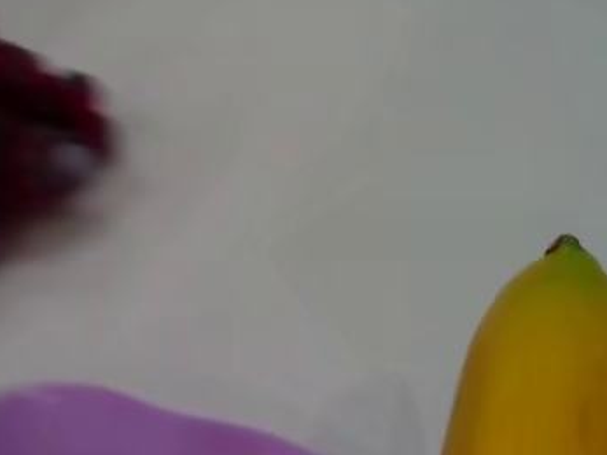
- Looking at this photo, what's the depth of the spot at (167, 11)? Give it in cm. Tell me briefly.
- The distance from the camera to the spot at (167, 11) is 52 centimeters.
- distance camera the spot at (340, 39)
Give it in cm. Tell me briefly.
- From the viewpoint of this photo, the spot at (340, 39) is 50 centimeters away.
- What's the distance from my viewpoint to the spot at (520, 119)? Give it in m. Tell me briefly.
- The camera sees the spot at (520, 119) at a depth of 0.45 meters.
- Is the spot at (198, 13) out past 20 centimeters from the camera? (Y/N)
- Y
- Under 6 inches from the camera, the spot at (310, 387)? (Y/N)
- N
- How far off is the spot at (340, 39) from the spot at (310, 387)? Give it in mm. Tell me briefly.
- The spot at (310, 387) and the spot at (340, 39) sit about 203 millimeters from each other.
